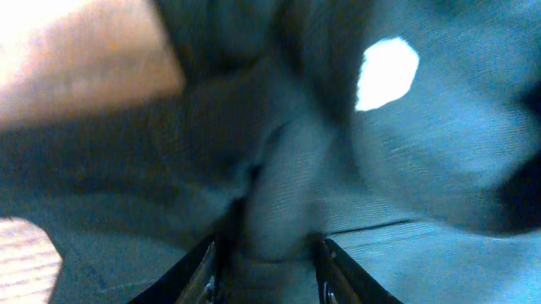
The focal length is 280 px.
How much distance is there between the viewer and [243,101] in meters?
0.088

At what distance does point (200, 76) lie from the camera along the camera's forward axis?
0.087 metres

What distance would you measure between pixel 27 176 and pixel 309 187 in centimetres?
9.4

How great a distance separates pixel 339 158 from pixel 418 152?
30 mm

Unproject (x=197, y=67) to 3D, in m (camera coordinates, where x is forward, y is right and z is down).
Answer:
(0.087, -0.023, -0.027)

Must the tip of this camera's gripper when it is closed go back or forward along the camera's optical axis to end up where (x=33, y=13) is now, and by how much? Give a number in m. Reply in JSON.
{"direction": "back", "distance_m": 0.020}

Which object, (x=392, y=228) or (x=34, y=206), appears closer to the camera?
(x=34, y=206)

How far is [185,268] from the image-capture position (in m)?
0.068

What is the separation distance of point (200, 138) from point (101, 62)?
0.037m

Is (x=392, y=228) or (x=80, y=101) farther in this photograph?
(x=392, y=228)

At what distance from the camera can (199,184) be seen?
0.314 ft

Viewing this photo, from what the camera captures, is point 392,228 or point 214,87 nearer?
point 214,87

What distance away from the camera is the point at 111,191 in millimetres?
94

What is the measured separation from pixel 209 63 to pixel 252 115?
0.021 m

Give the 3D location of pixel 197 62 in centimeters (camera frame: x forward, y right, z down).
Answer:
(8.6, -2.3, -2.8)

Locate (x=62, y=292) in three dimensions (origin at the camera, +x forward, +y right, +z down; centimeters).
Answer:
(10.4, -8.0, 5.4)

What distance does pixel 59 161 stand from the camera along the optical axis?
89mm

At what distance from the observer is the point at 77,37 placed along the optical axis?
79 mm

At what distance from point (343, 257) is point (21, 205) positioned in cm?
10.5

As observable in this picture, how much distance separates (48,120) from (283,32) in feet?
0.255

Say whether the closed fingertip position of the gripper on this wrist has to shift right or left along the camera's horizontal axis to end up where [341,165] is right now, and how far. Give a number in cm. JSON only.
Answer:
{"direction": "right", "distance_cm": 2.6}

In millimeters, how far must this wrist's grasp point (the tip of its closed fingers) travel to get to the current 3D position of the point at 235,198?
21

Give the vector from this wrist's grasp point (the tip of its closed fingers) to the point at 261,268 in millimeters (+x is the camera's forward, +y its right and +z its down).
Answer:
(11, -3, 12)

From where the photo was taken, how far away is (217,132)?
0.090 metres

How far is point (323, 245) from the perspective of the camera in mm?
90
